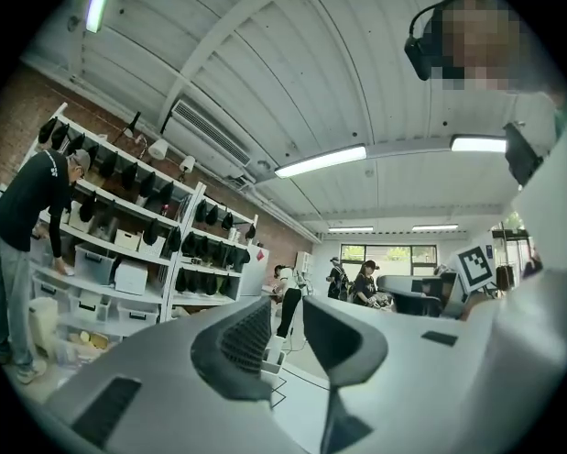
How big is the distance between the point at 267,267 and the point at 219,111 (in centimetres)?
333.9

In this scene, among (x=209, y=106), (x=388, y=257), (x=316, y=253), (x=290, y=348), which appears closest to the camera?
(x=209, y=106)

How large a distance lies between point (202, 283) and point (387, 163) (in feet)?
10.405

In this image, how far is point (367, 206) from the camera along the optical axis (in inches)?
116.62

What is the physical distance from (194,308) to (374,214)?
402.6 cm

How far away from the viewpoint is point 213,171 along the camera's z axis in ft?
7.459

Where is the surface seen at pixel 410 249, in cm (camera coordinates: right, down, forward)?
(418.8, 75.6, 356.4)

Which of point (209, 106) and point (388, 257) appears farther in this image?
point (388, 257)

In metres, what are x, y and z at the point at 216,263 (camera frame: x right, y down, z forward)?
(-1.049, 0.575, 2.019)

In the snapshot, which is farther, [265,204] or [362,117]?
[265,204]

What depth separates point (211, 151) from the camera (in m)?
1.794

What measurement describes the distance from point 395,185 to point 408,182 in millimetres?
258

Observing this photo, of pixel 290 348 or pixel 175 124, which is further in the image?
pixel 290 348

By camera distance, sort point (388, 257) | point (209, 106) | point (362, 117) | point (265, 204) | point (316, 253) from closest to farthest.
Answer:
point (362, 117) → point (209, 106) → point (265, 204) → point (388, 257) → point (316, 253)

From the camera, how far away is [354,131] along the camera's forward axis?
1428 mm

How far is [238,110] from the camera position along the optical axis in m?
1.442

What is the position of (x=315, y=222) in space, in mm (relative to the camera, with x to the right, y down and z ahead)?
(1001, -143, 4253)

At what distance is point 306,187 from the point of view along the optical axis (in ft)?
9.389

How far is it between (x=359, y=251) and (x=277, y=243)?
2943 millimetres

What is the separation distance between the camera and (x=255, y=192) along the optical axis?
105.33 inches

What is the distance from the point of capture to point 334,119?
1.358 metres

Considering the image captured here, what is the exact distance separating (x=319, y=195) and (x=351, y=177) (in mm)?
930

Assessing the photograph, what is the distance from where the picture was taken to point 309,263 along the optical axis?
188.99 inches
